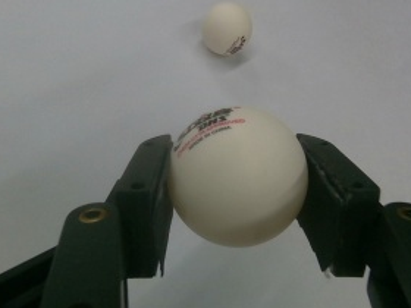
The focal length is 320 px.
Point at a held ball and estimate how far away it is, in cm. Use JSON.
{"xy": [226, 27], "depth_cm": 23.5}
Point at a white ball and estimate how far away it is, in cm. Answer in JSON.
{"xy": [240, 178], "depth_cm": 6.8}
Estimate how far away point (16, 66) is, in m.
0.22
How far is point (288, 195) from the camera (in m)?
0.07
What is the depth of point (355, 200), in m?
0.06
